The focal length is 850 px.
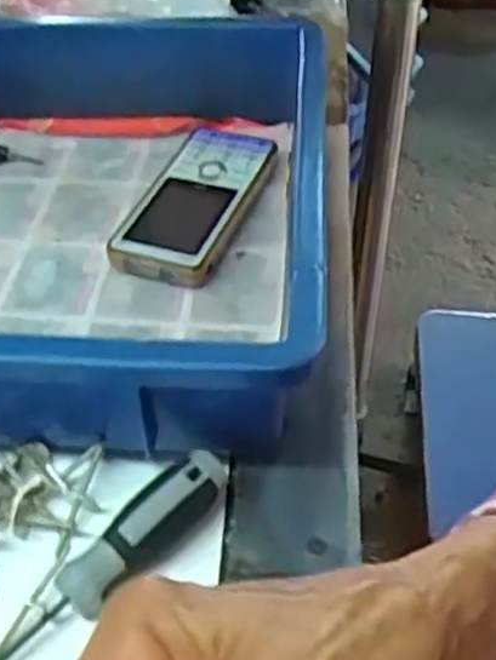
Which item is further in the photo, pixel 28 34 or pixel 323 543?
pixel 28 34

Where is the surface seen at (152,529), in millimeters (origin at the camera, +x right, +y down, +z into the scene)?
(-36, 76, 324)

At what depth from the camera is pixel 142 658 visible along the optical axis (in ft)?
0.636

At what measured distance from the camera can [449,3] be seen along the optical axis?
2731mm

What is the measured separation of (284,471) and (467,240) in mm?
1363

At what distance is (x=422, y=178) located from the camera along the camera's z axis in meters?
1.842

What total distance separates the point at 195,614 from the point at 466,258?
148.3cm

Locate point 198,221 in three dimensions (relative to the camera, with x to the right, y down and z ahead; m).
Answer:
(-0.027, -0.059, 0.458)

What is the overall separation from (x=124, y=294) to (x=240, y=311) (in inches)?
2.46

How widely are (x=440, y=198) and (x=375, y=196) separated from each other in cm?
91.9

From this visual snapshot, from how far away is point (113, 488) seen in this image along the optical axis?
0.361 meters

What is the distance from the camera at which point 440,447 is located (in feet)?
3.602

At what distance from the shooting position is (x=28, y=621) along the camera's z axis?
31.1cm

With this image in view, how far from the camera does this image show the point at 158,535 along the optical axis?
32.6 cm

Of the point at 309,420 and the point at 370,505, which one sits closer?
the point at 309,420

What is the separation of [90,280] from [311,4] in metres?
0.405

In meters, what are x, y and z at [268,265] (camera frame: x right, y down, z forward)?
(0.011, -0.034, 0.450)

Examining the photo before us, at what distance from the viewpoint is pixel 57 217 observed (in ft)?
1.611

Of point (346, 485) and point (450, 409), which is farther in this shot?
point (450, 409)

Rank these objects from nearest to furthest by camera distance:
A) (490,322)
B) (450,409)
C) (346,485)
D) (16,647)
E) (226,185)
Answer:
(16,647)
(346,485)
(226,185)
(450,409)
(490,322)

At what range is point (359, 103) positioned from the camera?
1.236m

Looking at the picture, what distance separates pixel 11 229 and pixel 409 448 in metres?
0.786

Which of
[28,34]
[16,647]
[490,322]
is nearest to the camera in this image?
[16,647]
